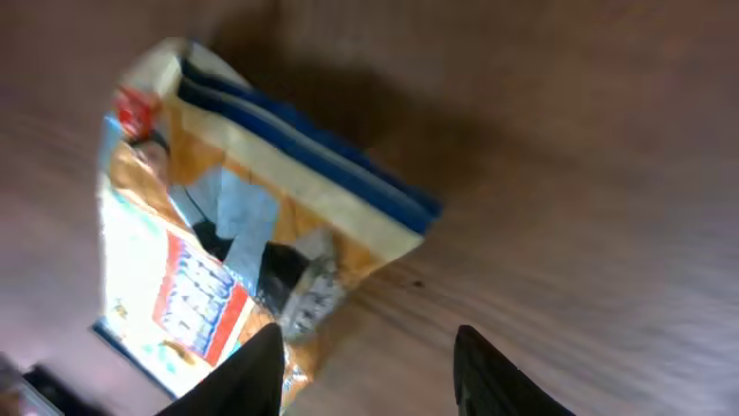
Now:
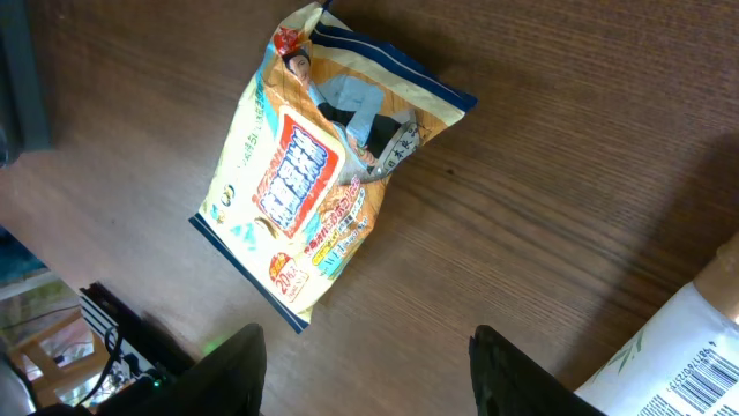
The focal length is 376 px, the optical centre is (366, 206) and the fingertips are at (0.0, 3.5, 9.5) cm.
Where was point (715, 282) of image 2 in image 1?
out of view
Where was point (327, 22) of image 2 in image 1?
[201, 64]
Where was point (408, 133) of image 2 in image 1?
[322, 279]
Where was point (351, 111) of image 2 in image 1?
[227, 239]
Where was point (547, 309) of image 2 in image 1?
out of view
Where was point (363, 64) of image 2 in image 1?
[245, 146]
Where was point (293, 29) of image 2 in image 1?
[143, 90]
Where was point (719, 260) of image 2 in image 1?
out of view
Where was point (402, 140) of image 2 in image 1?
[313, 291]
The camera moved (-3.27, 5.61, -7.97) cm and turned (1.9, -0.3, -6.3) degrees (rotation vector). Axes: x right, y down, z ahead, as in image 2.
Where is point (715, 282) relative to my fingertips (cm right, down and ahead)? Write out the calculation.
In image 1: out of view, so can't triangulate
Depth by eye ≈ 15.5 cm
Right of the camera ≈ 14.6 cm
Down from the camera ≈ 3.2 cm
Offset = (right, down, depth) - fingertips = (14.6, 3.2, 15.5) - (0.0, 3.5, 9.5) = (14.6, -0.3, 6.0) cm
If I closed now, would that point be between the fingertips? no
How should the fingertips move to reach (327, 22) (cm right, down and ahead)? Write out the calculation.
In image 1: (201, 64)
Lens distortion: small
Without the rotation = (201, 64) rotated by (-1.9, 0.3, 6.3) degrees = (221, 62)
Disparity in x = 221 - 327 = -106 px
Pixels from centre = 221 - 366 = -145 px
Depth = (focal length · move right - pixels from centre · move ahead) / disparity = (376 · (-3.27) - (-145) · (-7.97)) / (-106) = (-1229.52 - 1155.65) / (-106) = -2385.17 / (-106) = 22.5 cm
Right of the camera = (x - centre x) · depth / focal length = (327 - 366) · 22.5 / 376 = -2.3 cm
Down from the camera = (y - centre y) · depth / focal length = (22 - 206) · 22.5 / 376 = -11.0 cm
Offset = (right, down, depth) - fingertips = (-2.3, -11.0, 22.5) - (0.0, 3.5, 9.5) = (-2.3, -14.5, 13.0) cm
If I closed now, would that point be between the fingertips? no
